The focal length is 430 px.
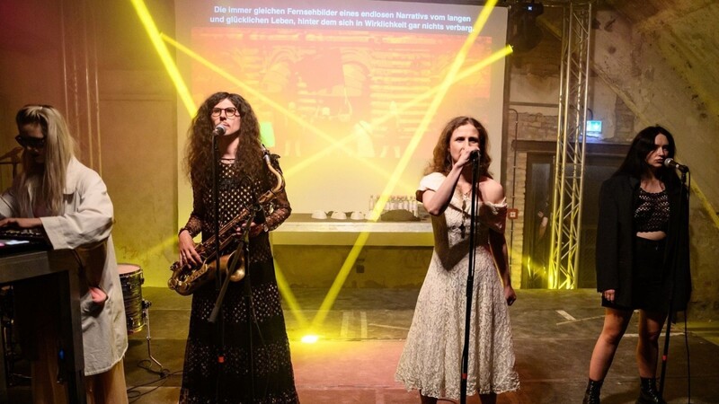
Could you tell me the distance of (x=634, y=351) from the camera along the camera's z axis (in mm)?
3770

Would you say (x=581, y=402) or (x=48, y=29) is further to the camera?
(x=48, y=29)

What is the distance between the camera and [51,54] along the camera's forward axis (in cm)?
536

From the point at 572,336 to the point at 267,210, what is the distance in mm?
3380

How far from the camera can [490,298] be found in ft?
6.86

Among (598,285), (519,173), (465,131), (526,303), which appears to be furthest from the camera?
(519,173)

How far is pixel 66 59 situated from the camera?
5156 millimetres

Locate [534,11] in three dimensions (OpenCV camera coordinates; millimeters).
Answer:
(2086, -2279, 5188)

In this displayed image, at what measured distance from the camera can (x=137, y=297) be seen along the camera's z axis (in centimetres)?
315

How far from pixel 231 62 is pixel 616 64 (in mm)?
4975

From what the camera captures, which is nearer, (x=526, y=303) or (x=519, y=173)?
(x=526, y=303)

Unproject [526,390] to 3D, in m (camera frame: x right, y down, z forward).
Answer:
(1.19, 1.35, 3.10)

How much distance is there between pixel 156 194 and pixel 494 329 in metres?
4.93

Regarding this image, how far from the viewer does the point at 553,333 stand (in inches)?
165

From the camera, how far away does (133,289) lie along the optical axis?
309cm

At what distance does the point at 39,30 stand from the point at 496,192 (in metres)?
5.97

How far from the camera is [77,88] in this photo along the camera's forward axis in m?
5.15

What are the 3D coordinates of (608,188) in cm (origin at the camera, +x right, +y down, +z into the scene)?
(148, -8, 260)

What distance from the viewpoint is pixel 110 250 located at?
85.5 inches

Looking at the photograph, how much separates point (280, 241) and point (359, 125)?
1.85m

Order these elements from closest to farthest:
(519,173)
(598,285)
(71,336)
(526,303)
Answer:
1. (71,336)
2. (598,285)
3. (526,303)
4. (519,173)

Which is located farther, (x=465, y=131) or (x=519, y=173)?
(x=519, y=173)

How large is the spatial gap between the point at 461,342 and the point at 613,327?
116 cm
